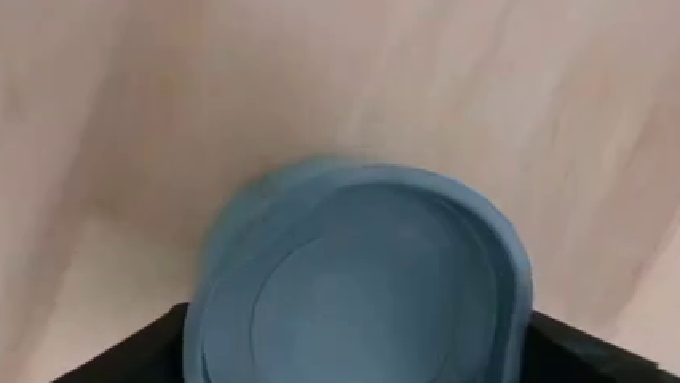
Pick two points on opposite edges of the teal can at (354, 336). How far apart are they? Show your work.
True size ≈ 6.2 cm
Edge pixels: (187, 311), (520, 362)
Size in the image = √((520 − 187)² + (362 − 311)²) = 337 px
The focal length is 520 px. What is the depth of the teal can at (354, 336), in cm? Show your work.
Distance from the camera = focal length × true size / size in the image = 520 × 6.2 / 337 = 9.6 cm
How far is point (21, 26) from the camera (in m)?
0.099
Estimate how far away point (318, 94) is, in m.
0.110
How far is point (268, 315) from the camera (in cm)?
10.0
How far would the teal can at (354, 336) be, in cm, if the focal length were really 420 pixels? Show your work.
Distance from the camera = focal length × true size / size in the image = 420 × 6.2 / 337 = 7.7 cm
